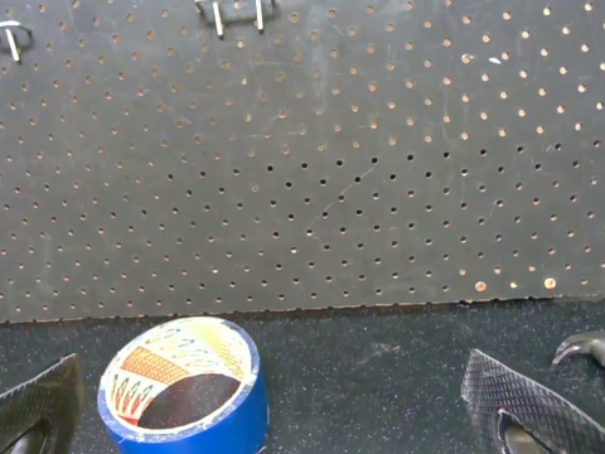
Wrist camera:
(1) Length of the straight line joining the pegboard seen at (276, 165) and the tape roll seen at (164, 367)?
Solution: My estimate is 16.3 cm.
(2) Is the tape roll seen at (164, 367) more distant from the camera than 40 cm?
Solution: No.
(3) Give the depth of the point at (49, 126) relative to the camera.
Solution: It's about 30.3 cm away.
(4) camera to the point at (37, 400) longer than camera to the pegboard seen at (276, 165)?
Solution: No.
